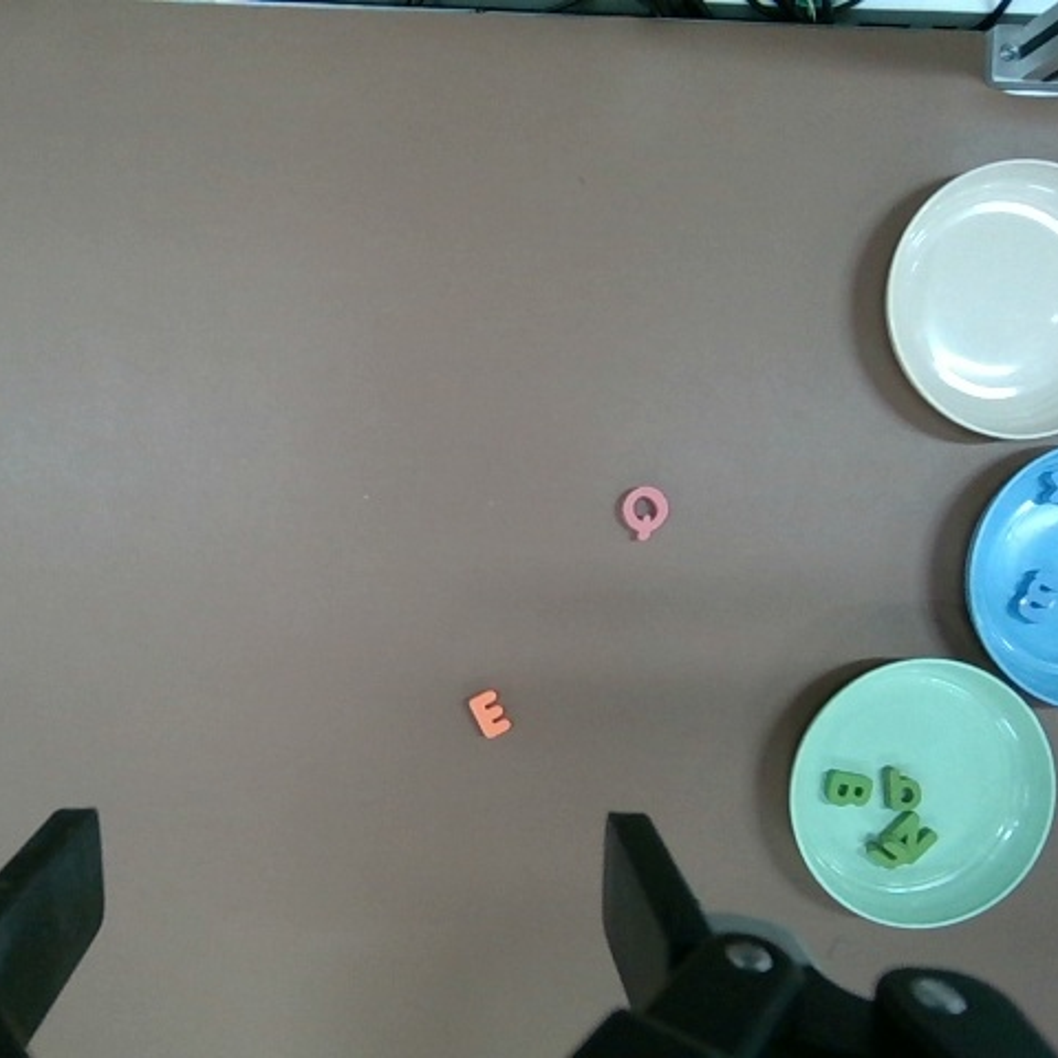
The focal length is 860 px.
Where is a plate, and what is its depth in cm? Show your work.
Pixel: (940, 721)
Edges: (922, 660), (922, 926)
Span in pixels = 926 − 660 = 266 px
Actual span ≈ 19.6 cm
Distance from the camera = focal length × actual span ÷ span in pixels = 860 × 19.6 ÷ 266 = 63.4 cm
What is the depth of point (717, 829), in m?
0.64
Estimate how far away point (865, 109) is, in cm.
62.3
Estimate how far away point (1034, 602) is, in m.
0.63
